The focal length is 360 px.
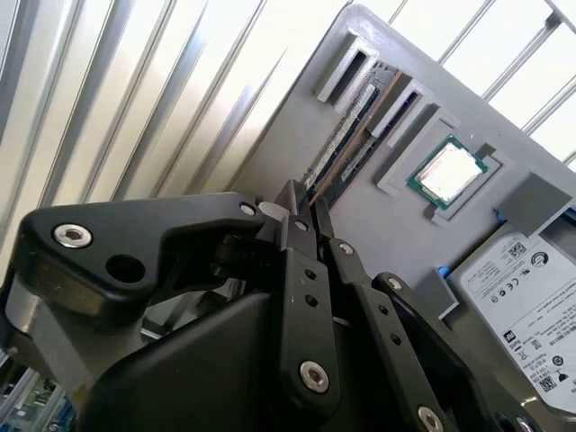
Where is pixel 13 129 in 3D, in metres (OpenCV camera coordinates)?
(-0.170, -0.054, 0.219)

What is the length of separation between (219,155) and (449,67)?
148mm

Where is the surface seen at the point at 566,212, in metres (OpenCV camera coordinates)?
(0.169, -0.002, 0.213)

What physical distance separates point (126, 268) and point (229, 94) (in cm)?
16.3

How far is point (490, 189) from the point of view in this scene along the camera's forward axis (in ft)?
0.782

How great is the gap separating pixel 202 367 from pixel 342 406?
28 mm

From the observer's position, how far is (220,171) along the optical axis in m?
0.233

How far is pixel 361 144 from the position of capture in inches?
8.56

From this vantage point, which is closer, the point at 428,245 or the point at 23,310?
the point at 23,310

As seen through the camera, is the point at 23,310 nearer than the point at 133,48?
Yes

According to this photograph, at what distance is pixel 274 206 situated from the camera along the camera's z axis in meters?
0.136

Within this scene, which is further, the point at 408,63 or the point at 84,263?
the point at 408,63

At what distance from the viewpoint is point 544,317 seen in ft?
0.644

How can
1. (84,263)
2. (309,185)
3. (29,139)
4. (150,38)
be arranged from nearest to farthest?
1. (84,263)
2. (309,185)
3. (150,38)
4. (29,139)

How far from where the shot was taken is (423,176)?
220mm

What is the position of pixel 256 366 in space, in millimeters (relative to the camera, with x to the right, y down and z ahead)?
(-6, 29, 67)

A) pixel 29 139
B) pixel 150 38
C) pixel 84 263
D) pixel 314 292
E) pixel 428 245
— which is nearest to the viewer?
pixel 84 263

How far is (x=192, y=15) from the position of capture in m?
0.190

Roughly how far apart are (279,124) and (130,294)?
17.0 cm

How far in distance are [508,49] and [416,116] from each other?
73 millimetres

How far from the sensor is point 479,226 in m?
0.252

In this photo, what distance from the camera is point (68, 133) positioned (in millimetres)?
220

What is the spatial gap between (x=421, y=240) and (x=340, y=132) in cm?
14.7
